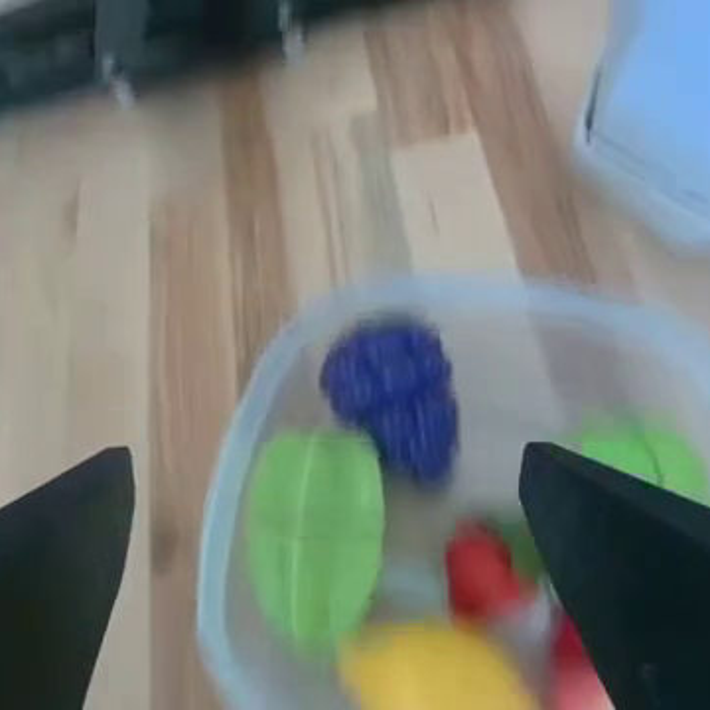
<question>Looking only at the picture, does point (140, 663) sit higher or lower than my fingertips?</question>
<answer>lower</answer>
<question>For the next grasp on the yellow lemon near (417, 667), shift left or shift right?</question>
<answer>right</answer>
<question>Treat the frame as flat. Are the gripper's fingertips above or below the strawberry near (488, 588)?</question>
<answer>above</answer>
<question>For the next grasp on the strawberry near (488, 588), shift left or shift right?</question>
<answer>right</answer>
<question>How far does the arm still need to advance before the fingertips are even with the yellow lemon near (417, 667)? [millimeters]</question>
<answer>51</answer>
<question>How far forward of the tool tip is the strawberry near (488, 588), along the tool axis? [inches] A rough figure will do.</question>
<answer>3</answer>
